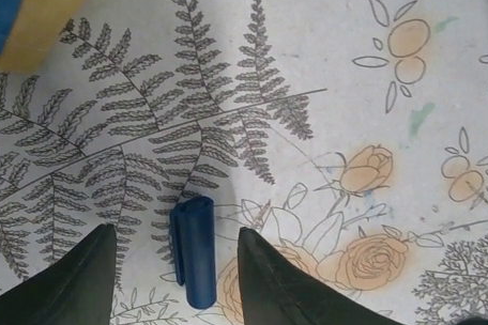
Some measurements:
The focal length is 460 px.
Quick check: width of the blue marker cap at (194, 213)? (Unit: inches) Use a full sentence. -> In reality, the blue marker cap at (194, 213) is 0.6 in wide.
